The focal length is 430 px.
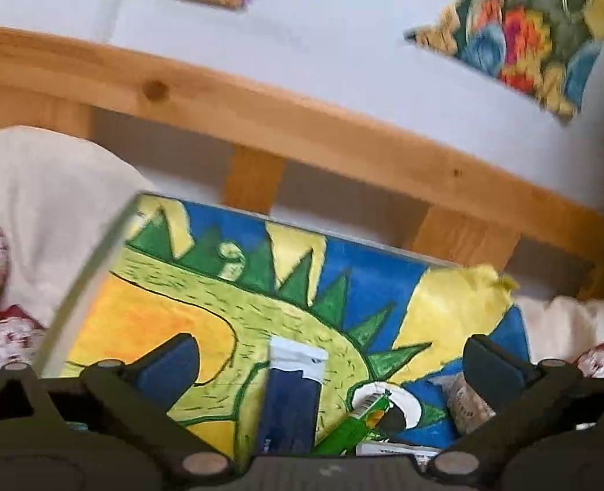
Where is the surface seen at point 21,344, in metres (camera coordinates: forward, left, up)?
(0.249, 0.198, -0.070)

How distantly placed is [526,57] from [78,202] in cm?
47.4

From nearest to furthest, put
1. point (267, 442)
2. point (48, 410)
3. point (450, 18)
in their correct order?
point (48, 410) → point (267, 442) → point (450, 18)

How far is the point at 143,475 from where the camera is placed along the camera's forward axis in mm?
55

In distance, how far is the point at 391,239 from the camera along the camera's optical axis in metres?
0.41

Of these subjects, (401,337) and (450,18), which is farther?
(450,18)

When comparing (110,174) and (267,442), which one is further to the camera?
(110,174)

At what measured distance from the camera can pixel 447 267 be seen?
377 millimetres

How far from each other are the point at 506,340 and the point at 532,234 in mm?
143

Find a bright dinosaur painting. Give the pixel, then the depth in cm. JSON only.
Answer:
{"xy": [190, 314], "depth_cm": 31.4}

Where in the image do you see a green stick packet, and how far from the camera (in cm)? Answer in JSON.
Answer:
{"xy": [358, 424], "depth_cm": 26.3}

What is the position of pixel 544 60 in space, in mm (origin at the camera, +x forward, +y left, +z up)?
(395, -270, 209)

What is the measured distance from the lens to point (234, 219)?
0.37 metres

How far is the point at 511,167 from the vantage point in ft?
1.48

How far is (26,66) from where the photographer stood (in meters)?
0.31

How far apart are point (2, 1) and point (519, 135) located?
612 millimetres

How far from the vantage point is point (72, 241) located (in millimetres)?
319

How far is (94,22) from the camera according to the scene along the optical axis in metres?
0.36

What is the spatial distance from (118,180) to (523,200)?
0.39 meters
